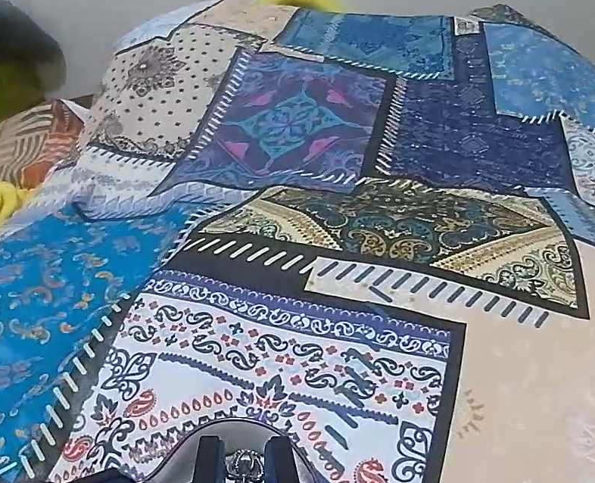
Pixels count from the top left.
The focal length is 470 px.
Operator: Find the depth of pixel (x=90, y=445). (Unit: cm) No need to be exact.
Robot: Approx. 19 cm
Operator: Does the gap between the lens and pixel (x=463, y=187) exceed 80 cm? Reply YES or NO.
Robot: NO
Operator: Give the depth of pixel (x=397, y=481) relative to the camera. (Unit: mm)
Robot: Approx. 167 mm
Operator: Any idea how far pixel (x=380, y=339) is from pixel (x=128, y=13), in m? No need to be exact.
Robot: Approx. 1.56 m
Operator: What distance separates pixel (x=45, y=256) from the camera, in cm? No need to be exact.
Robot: Approx. 32 cm
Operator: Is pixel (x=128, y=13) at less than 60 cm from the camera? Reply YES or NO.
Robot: NO
